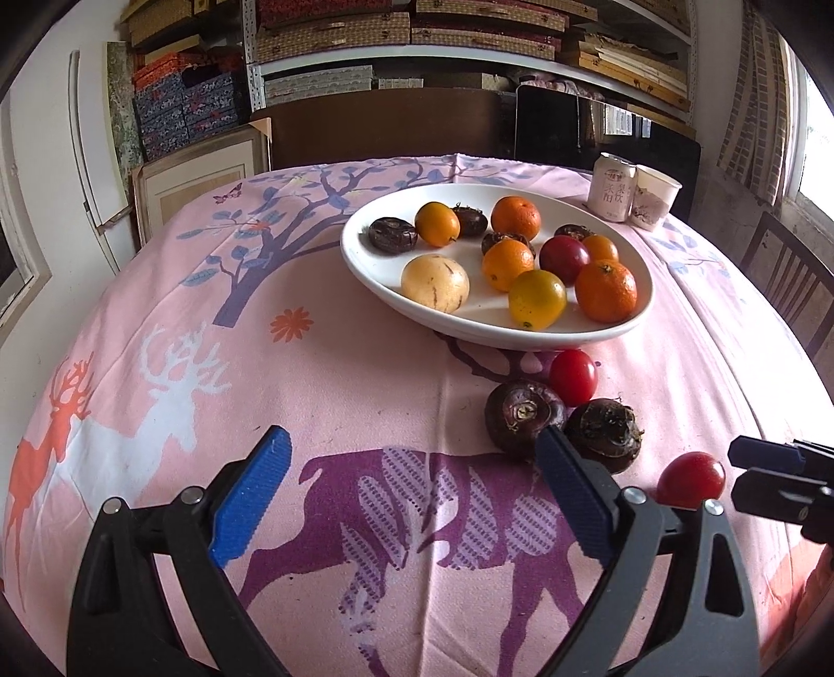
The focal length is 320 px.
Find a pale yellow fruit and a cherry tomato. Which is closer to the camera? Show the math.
Pale yellow fruit: at (436, 280), depth: about 18.1 cm
Cherry tomato: at (572, 370), depth: about 15.5 cm
Depths: 15.5 < 18.1
Closer to the camera: cherry tomato
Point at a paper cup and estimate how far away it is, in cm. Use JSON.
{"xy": [655, 193], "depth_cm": 30.2}
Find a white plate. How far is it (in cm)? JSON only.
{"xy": [493, 330], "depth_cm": 15.1}
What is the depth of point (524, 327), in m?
0.185
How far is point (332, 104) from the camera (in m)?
0.856
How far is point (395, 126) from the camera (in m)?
0.921
